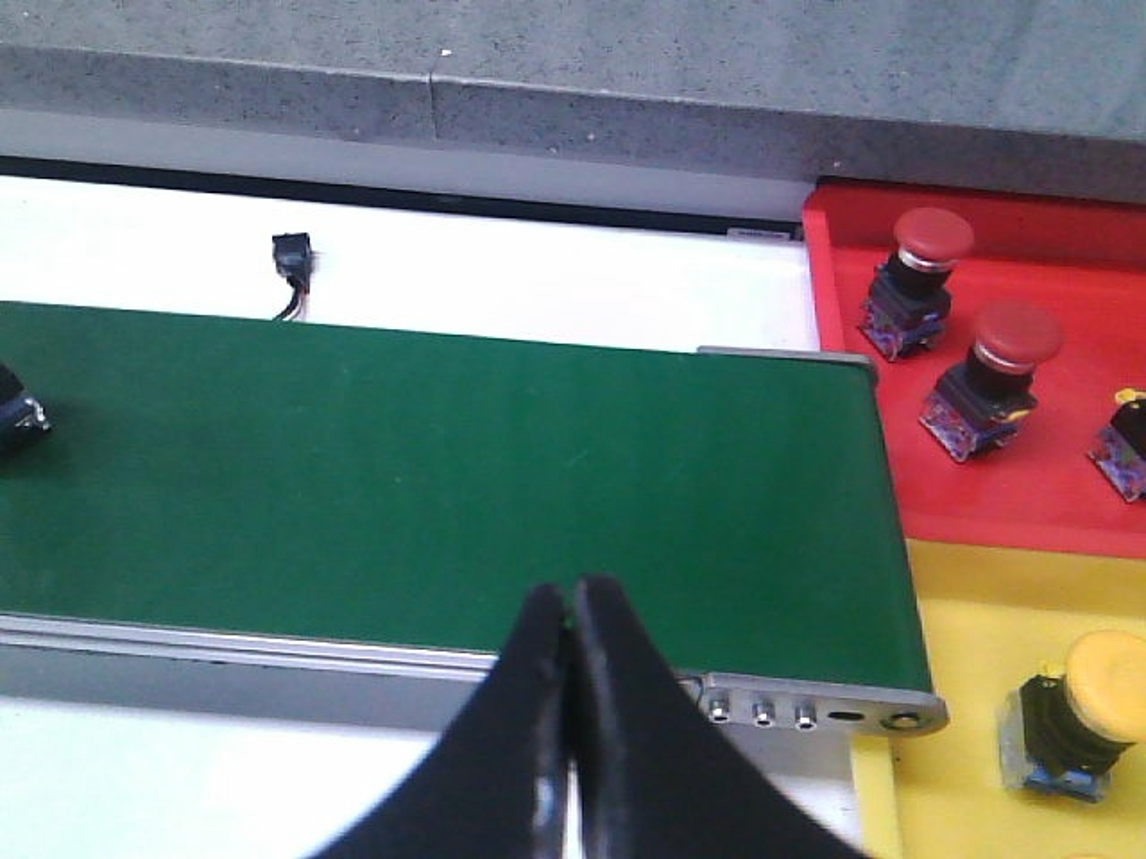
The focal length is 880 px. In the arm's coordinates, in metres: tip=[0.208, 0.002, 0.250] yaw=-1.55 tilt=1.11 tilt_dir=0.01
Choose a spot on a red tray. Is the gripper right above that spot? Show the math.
Red tray: pixel (1039, 485)
Going straight down, the gripper lands: below the image
Gap right in the image ≈ 0.222 m
Gap up in the image ≈ 0.206 m
Image right, in the arm's axes = (cos(yaw), sin(yaw)) = (cos(-1.55), sin(-1.55)) = (0.021, -1.000)
Image up, in the arm's axes = (-sin(yaw), cos(yaw)) = (1.000, 0.021)
Move = gap right · image right + gap up · image up = 0.222 · (0.021, -1.000) + 0.206 · (1.000, 0.021) = (0.211, -0.218) m
Goal = tip + move = (0.208, 0.002) + (0.211, -0.218) = (0.419, -0.216) m
Distance to move = √(0.211² + (-0.218)²) = 0.303 m
Lined up (within 0.02 m)? 0.303 ≥ 0.02, so no
